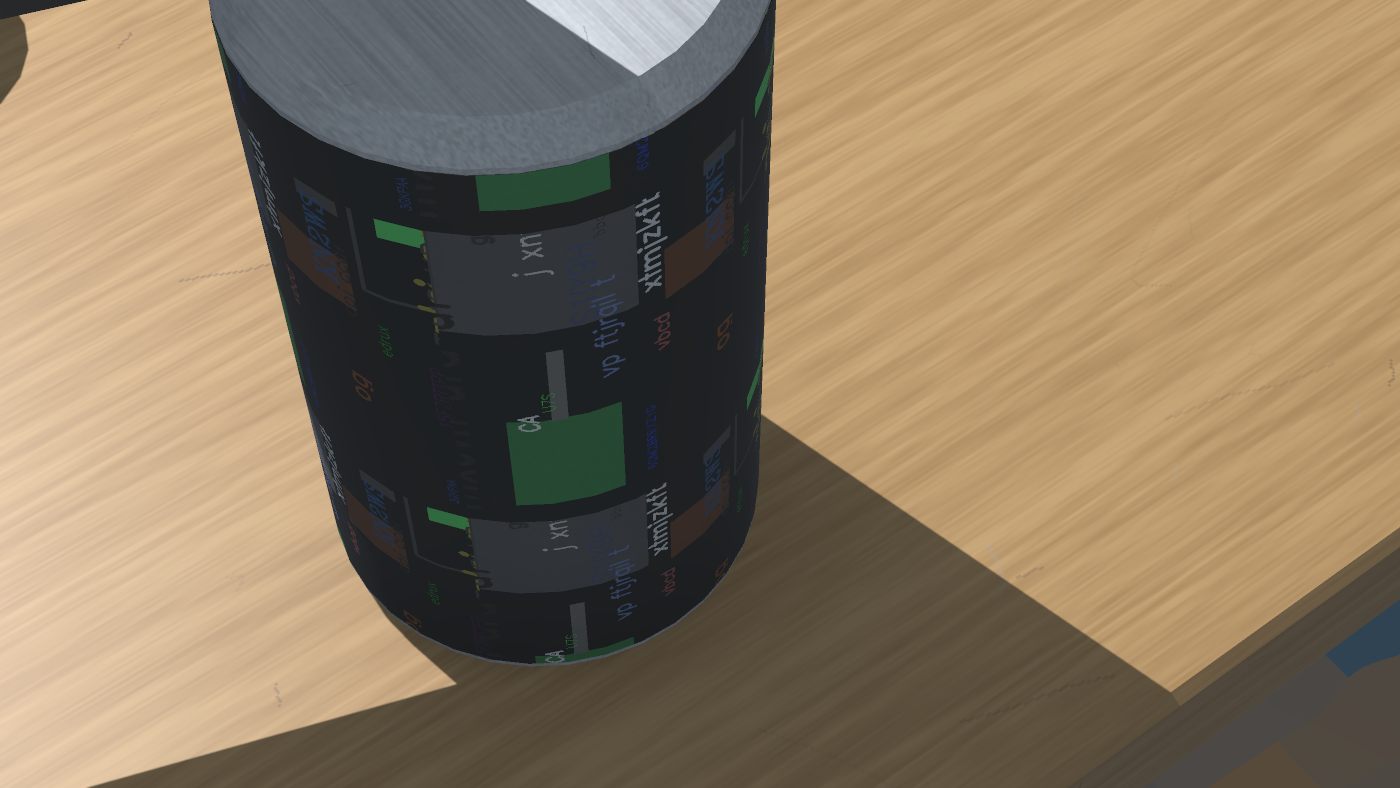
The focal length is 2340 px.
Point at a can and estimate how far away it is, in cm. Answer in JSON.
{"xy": [521, 297], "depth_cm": 27.2}
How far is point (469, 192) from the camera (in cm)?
25.6
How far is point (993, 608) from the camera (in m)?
0.36
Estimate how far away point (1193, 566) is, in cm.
36.1
